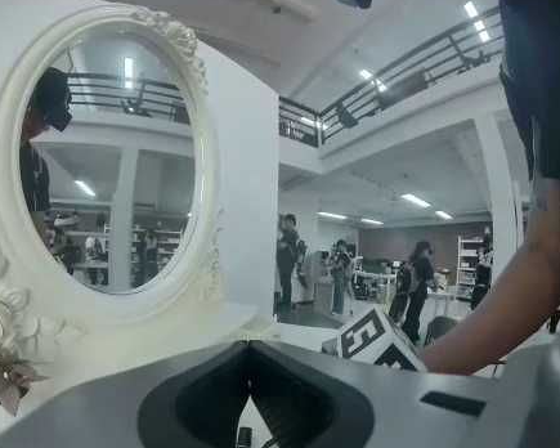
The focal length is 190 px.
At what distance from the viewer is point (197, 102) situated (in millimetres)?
512

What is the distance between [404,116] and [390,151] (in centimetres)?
54.6

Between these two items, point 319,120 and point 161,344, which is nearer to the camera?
point 161,344

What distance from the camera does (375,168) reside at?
3.412 metres

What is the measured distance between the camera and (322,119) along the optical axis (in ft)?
12.334

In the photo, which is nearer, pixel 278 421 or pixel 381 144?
pixel 278 421

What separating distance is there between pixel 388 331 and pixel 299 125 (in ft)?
12.880

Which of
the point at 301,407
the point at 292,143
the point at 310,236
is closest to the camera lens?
the point at 301,407

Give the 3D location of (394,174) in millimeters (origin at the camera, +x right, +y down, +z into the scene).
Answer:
(2240, -987, 3651)

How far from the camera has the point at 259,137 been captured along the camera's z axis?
103.2cm

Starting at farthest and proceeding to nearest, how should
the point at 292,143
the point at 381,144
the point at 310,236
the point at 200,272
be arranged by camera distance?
the point at 310,236
the point at 292,143
the point at 381,144
the point at 200,272

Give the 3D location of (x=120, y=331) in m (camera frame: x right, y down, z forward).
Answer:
(-0.276, 0.187, 0.237)

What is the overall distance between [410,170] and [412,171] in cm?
9.1

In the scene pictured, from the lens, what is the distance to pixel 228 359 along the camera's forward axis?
73 mm

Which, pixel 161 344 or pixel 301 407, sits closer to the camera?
pixel 301 407

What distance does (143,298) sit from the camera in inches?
12.05

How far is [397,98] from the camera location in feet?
8.006

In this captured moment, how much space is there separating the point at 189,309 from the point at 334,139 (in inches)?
139.20

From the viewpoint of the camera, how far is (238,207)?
2.824 feet

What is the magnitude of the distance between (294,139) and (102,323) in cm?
369.1

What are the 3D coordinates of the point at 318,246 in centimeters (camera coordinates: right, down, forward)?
(87.0, 49.3, 437.4)

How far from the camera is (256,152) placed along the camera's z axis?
1.001 meters

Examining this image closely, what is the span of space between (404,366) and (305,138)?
3.914 meters
